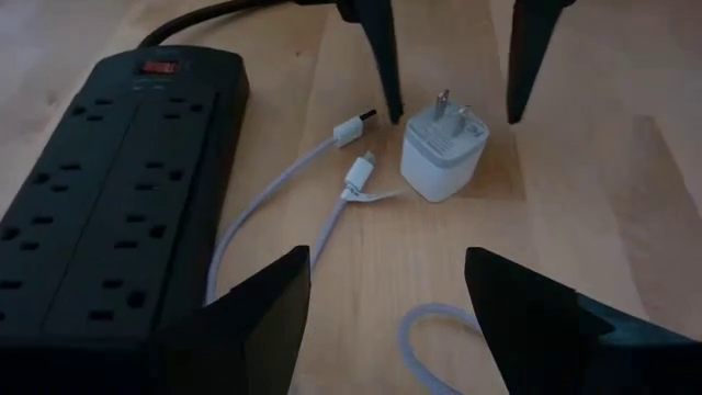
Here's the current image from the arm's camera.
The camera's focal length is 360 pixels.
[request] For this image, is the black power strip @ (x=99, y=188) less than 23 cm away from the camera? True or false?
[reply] true
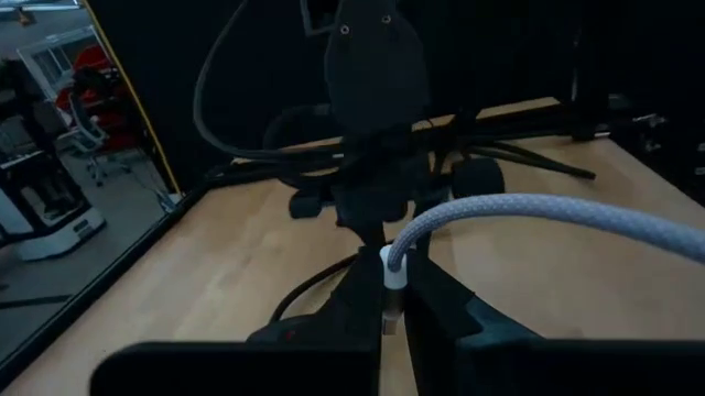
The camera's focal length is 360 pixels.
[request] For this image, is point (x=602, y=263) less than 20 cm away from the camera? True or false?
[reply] false
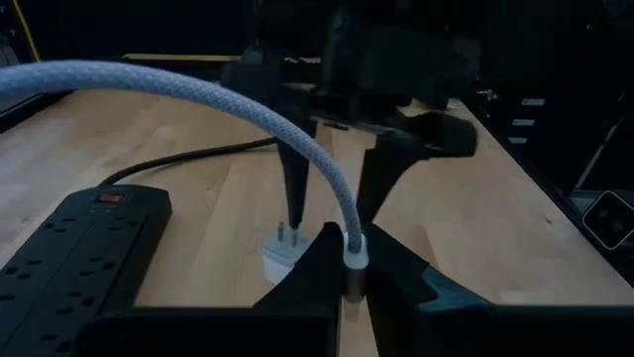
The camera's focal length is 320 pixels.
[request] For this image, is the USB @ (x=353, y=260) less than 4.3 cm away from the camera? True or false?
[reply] false
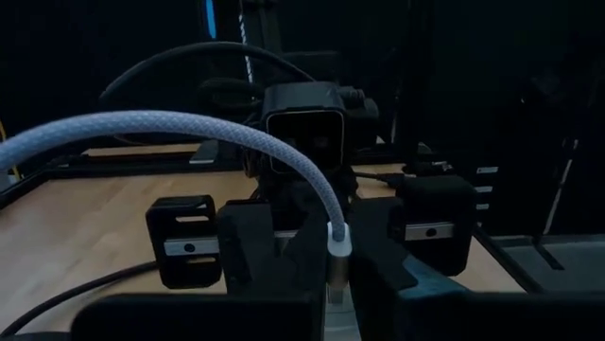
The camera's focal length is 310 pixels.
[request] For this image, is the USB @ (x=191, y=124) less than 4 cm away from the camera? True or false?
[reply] false
